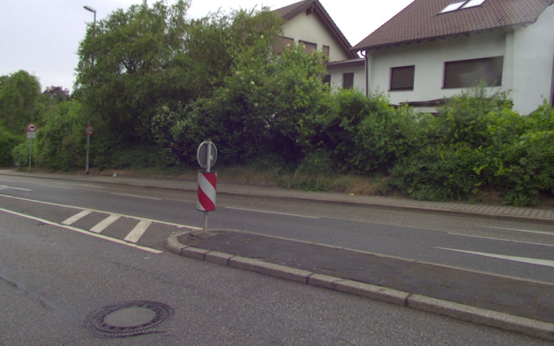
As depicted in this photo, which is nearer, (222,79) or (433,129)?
(433,129)

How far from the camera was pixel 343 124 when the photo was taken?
15.5 meters

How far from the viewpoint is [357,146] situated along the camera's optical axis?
1546 centimetres

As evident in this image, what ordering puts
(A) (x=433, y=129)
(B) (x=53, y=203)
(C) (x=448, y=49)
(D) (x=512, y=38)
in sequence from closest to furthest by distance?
1. (B) (x=53, y=203)
2. (A) (x=433, y=129)
3. (D) (x=512, y=38)
4. (C) (x=448, y=49)

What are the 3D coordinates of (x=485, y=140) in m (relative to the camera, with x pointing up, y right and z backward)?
(1.01, 6.35, -13.54)

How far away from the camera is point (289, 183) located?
54.6ft

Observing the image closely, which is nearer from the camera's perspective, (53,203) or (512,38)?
(53,203)

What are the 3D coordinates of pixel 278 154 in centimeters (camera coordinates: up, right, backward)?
(80, 3, -1846)

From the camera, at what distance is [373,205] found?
12885 mm

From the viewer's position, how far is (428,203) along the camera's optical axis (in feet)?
43.2

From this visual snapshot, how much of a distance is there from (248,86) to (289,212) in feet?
24.1

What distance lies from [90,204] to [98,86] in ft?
39.8

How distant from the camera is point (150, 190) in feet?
61.5

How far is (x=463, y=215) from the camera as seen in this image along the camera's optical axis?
11.3 metres

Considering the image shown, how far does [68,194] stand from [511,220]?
580 inches

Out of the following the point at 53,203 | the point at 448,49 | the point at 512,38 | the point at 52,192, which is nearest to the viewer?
the point at 53,203

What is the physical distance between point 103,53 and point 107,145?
5.56 m

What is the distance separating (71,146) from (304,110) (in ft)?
58.9

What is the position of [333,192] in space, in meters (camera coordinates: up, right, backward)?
(-0.66, 2.01, -15.61)

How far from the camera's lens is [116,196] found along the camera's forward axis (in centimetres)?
1591

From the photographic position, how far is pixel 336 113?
15967 millimetres

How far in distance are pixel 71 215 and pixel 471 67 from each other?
19.7 metres

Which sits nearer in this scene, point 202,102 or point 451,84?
point 202,102
